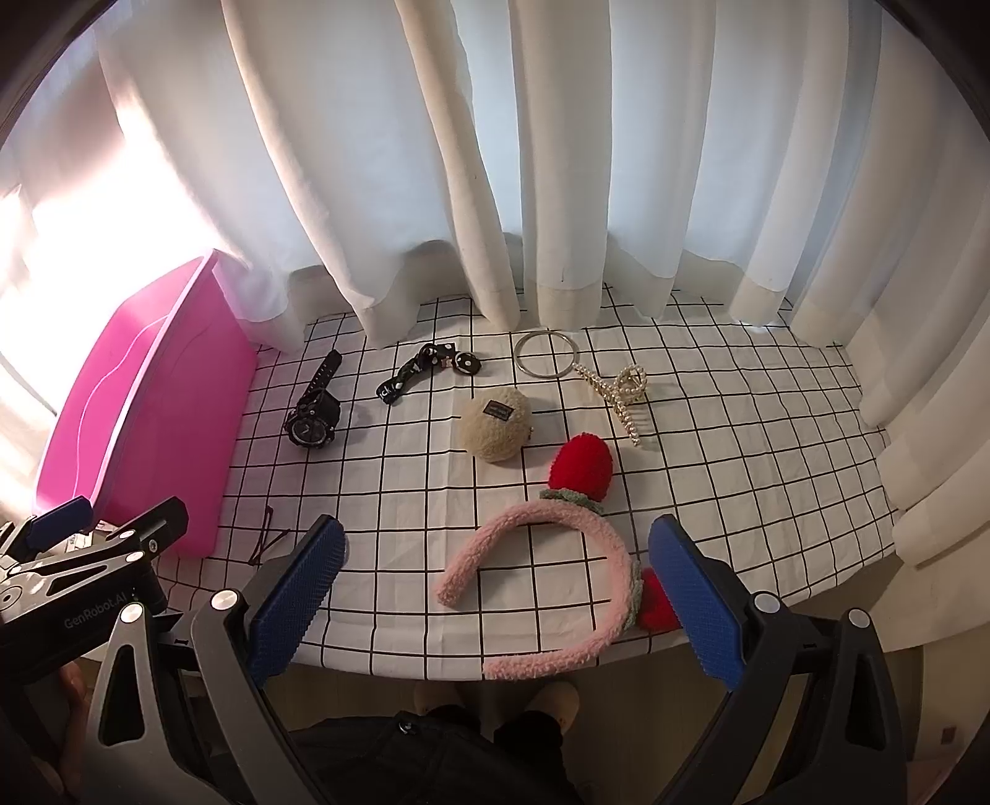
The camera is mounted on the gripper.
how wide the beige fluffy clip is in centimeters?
7.1
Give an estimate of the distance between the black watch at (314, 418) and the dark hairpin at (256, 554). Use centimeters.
16.1
